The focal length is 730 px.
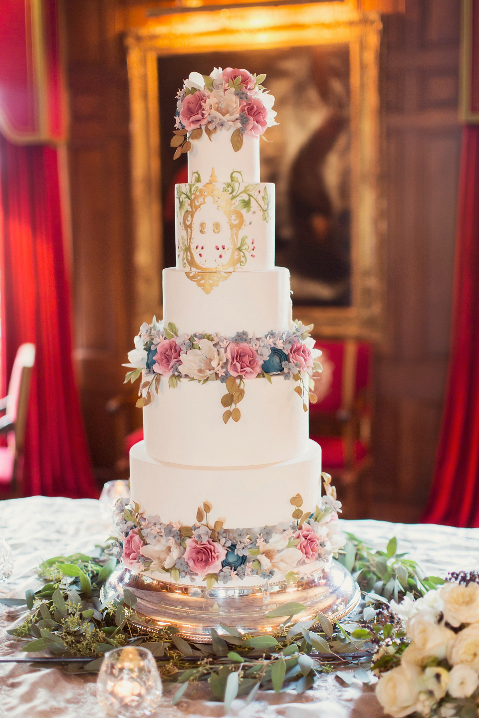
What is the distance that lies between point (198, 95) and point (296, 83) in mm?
3309

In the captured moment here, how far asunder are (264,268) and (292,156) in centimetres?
329

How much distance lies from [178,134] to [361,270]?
3252 mm

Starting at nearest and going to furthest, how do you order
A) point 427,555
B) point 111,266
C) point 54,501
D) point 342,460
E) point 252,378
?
point 252,378 < point 427,555 < point 54,501 < point 342,460 < point 111,266

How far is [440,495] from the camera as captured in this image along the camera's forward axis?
5.27 m

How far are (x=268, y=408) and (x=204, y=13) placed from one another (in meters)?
4.10

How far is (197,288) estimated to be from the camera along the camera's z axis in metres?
2.37

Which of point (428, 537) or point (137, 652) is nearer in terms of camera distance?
point (137, 652)

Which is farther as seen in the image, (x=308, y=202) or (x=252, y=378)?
(x=308, y=202)

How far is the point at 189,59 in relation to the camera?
18.1 ft

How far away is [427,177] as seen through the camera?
17.3ft

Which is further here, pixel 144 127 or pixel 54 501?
pixel 144 127

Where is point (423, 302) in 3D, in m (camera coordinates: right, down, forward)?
(1.37, -0.42, 5.40)

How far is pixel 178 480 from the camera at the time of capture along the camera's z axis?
2309 millimetres

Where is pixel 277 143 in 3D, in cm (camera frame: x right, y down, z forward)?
(29, -163, 548)

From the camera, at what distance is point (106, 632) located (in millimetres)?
2193

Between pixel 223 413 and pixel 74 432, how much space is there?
388 centimetres

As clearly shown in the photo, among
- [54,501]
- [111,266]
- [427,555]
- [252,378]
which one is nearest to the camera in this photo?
[252,378]

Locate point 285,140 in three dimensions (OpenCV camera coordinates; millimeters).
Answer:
(348, -1650, 5469)

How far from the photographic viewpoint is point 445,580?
233 centimetres

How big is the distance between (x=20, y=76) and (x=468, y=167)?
3.33m

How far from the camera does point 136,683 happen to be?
1696 millimetres

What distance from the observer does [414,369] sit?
5469 mm
